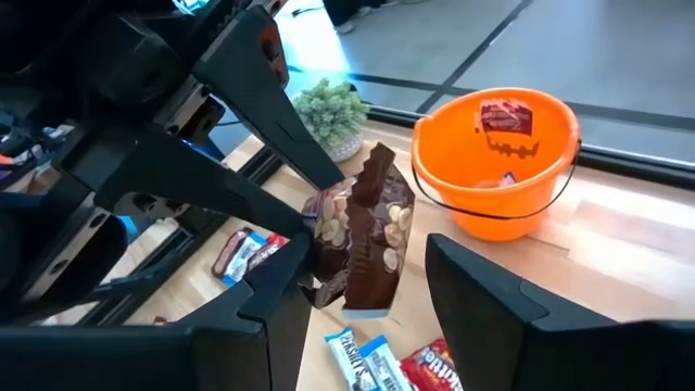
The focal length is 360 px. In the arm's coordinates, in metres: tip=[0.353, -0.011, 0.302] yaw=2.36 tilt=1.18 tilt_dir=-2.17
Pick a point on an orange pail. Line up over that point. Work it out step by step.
Orange pail: pixel (495, 142)
Where the gripper would land: (379, 252)
Offset right in the picture ~ 0.092 m
Offset up in the picture ~ 0.311 m
Picture right, in the arm's axes = (cos(yaw), sin(yaw)) = (cos(2.36), sin(2.36)) = (-0.710, 0.704)
Picture up, in the arm's axes = (-sin(yaw), cos(yaw)) = (-0.704, -0.710)
Move = offset right * picture right + offset up * picture up = 0.092 * (-0.710, 0.704) + 0.311 * (-0.704, -0.710) = (-0.284, -0.156) m
Target = tip + move = (0.353, -0.011) + (-0.284, -0.156) = (0.069, -0.167) m
Distance to move = sqrt((-0.284)**2 + (-0.156)**2) = 0.324 m
Lined up before moving (within 0.02 m)? 0.324 >= 0.02, so no
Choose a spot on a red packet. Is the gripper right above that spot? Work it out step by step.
Red packet: pixel (428, 364)
Where the gripper would land: (379, 252)
Offset right in the picture ~ -0.049 m, ignoring height (the point only appears right of the landing spot because of the viewpoint)
Offset up in the picture ~ 0.065 m, ignoring height (the point only appears below the landing spot because of the viewpoint)
Picture right, in the arm's axes = (cos(yaw), sin(yaw)) = (cos(2.36), sin(2.36)) = (-0.710, 0.704)
Picture up, in the arm's axes = (-sin(yaw), cos(yaw)) = (-0.704, -0.710)
Move = offset right * picture right + offset up * picture up = -0.049 * (-0.710, 0.704) + 0.065 * (-0.704, -0.710) = (-0.011, -0.081) m
Target = tip + move = (0.353, -0.011) + (-0.011, -0.081) = (0.342, -0.092) m
Distance to move = sqrt((-0.011)**2 + (-0.081)**2) = 0.082 m
Lined up (within 0.02 m)? 0.082 >= 0.02, so no
